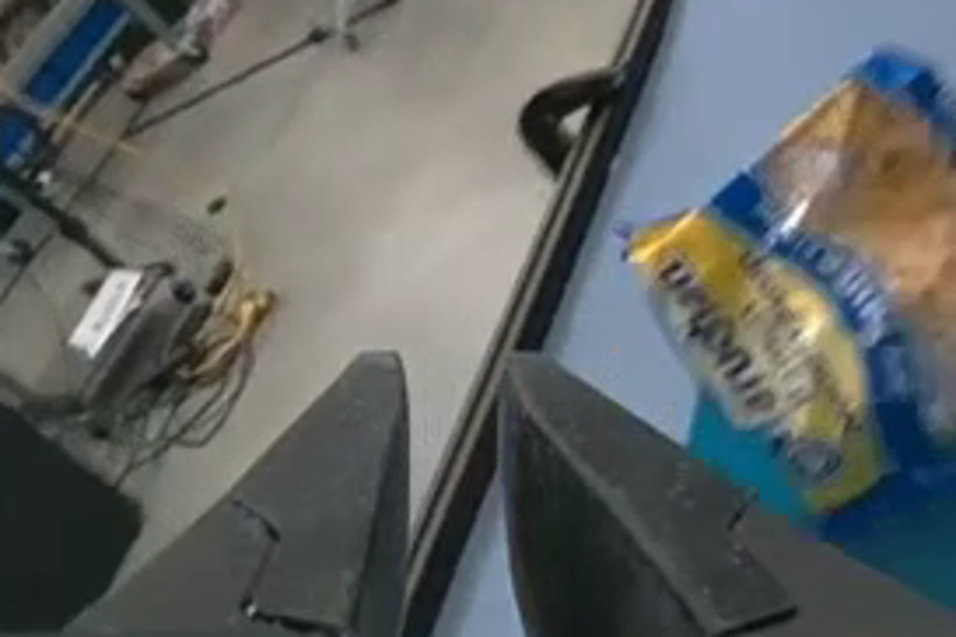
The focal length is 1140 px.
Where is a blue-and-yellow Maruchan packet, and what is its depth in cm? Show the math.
Pixel: (866, 320)
Endpoints: (778, 141), (955, 459)
Size in pixels = √((955 − 778)² + (459 − 141)²) = 364 px
True size ≈ 12.1 cm
Depth = focal length × true size ÷ size in pixels = 1140 × 12.1 ÷ 364 = 37.9 cm
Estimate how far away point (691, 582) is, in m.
0.06
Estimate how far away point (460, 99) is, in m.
3.10
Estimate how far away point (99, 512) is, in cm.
266.1
